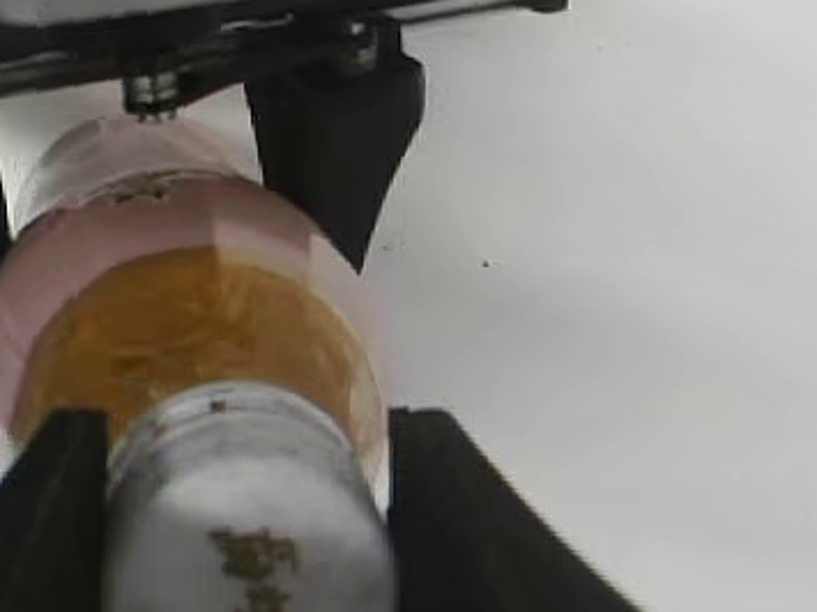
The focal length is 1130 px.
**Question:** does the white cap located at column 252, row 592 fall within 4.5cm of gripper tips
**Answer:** yes

